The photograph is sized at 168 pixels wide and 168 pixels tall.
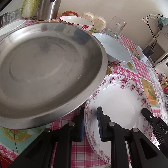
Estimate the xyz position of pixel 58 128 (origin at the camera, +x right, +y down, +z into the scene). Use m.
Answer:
(-0.039, 0.064, 0.101)

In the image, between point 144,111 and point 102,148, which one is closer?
point 102,148

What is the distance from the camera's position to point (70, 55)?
139mm

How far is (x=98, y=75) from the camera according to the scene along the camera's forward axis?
8.5 cm

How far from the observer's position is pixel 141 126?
13.1cm

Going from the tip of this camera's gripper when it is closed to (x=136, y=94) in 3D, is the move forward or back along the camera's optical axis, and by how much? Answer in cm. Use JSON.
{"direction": "forward", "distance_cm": 3.4}

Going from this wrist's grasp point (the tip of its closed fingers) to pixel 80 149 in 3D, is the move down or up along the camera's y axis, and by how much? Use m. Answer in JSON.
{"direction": "down", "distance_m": 0.054}

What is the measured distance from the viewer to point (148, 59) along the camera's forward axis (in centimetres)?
43.5

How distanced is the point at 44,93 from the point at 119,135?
0.314ft

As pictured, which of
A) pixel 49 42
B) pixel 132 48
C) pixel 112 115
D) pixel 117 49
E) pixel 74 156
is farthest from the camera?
pixel 132 48

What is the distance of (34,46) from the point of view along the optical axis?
0.13 m

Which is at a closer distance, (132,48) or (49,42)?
(49,42)

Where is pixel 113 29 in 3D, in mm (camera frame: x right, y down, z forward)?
(143, -288, 322)

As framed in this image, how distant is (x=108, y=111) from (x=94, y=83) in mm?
80

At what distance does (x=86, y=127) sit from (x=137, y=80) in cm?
23.4

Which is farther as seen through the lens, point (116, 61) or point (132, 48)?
point (132, 48)

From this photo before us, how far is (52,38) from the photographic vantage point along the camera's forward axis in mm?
159

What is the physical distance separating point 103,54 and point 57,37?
0.13 meters

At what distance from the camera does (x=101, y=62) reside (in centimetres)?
10.2

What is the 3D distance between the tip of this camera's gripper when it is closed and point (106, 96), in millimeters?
41

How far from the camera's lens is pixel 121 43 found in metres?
0.34

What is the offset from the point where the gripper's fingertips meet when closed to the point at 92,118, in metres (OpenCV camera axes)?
(0.002, 0.010, -0.016)

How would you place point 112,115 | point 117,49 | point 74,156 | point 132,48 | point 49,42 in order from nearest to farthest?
point 74,156
point 112,115
point 49,42
point 117,49
point 132,48

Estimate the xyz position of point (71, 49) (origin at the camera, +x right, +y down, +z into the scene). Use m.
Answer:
(-0.025, -0.069, 0.149)

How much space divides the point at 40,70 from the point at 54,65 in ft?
0.08

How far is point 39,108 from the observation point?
0.07 m

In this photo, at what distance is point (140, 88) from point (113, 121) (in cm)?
10.7
